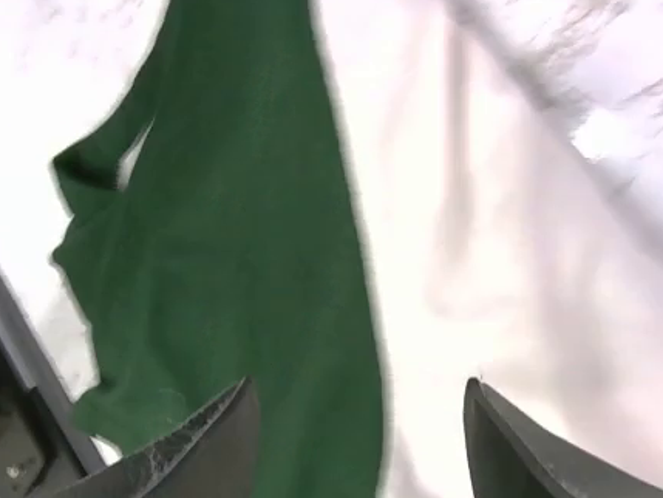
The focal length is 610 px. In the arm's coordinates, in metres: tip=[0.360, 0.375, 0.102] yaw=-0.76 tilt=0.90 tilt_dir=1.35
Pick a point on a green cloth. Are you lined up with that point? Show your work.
Green cloth: at (212, 272)
Where the gripper would land if lowered straight down: (490, 344)
Offset right in the picture ≈ -0.137 m
Offset up in the picture ≈ 0.022 m
Picture right, in the arm's axes = (cos(yaw), sin(yaw)) = (cos(-0.76), sin(-0.76)) = (0.725, -0.689)
Picture up, in the arm's axes = (-sin(yaw), cos(yaw)) = (0.689, 0.725)
Move = offset right * picture right + offset up * picture up = -0.137 * (0.725, -0.689) + 0.022 * (0.689, 0.725) = (-0.084, 0.110) m
Goal = tip + move = (0.360, 0.375) + (-0.084, 0.110) = (0.276, 0.485) m
Length of the move = sqrt((-0.084)^2 + 0.110^2) = 0.138 m
Lined up (within 0.02 m)? 0.138 >= 0.02, so no
